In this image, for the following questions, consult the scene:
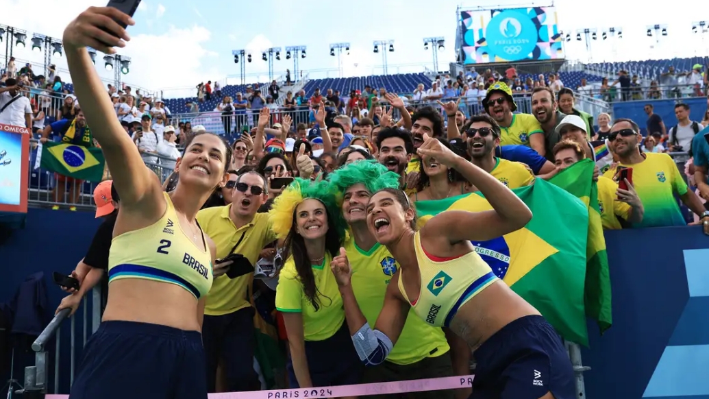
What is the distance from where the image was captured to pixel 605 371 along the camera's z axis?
4.59 metres

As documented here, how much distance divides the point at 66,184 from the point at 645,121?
17.1 metres

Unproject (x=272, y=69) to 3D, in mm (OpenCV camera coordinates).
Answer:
(-7190, -11356, 47678)

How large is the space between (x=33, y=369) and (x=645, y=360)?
480 centimetres

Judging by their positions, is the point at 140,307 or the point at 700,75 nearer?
the point at 140,307

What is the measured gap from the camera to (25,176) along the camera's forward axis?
25.0 feet

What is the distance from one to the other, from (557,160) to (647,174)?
33.9 inches

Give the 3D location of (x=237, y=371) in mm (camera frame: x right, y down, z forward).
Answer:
(-910, 1339, 4244)

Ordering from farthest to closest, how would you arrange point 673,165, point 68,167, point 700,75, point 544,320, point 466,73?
1. point 466,73
2. point 700,75
3. point 68,167
4. point 673,165
5. point 544,320

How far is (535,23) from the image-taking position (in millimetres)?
41123

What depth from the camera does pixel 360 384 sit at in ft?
12.6

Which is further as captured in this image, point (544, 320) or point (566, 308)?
point (566, 308)

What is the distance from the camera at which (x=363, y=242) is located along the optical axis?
4.08 metres

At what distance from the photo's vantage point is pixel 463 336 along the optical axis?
10.2 ft

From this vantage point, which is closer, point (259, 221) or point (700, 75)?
point (259, 221)

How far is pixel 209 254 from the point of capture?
2.91m

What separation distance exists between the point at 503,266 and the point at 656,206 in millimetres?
1831

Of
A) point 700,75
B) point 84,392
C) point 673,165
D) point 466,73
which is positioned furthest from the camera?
point 466,73

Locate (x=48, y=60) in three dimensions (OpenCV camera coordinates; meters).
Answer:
(-15.05, -6.82, 26.87)

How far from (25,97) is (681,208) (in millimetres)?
11448

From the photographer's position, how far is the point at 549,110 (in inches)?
238

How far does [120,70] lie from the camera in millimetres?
31246

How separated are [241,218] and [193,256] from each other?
200 centimetres
